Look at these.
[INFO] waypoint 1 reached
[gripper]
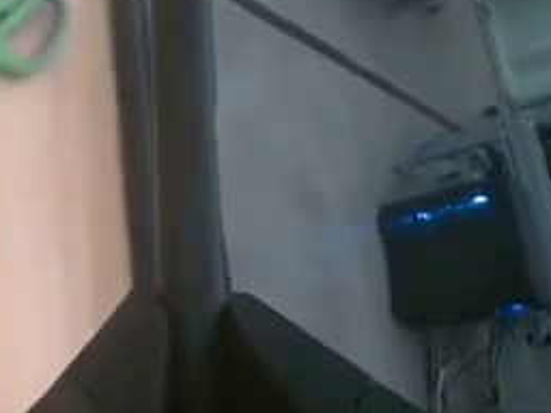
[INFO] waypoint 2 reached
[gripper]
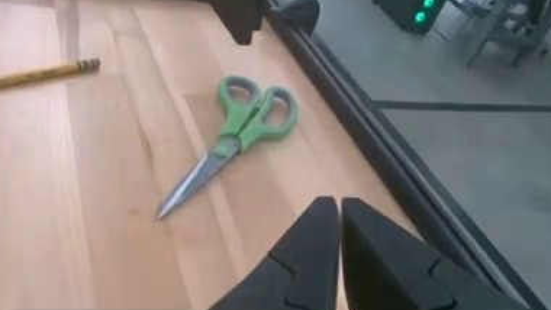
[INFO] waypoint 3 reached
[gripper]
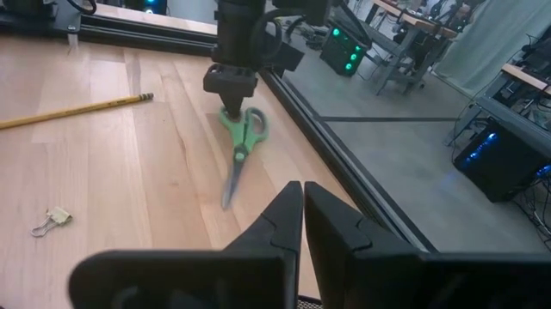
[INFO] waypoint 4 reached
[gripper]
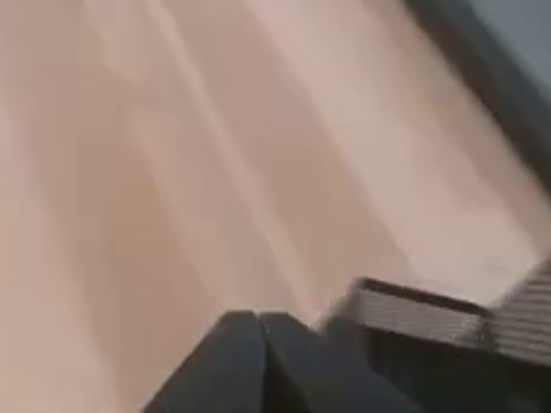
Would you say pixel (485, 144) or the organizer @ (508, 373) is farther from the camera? pixel (485, 144)
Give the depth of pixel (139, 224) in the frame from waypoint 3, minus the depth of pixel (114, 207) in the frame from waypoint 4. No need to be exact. -6 cm
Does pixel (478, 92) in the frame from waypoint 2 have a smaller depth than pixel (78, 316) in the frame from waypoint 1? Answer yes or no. no
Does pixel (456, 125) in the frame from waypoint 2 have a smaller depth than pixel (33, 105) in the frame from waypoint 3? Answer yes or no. no
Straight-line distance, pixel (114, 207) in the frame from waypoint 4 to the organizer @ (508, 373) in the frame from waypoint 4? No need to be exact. 16 cm
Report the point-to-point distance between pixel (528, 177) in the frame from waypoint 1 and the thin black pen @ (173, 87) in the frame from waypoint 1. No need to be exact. 264 cm
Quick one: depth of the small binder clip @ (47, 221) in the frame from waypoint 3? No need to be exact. 22 cm
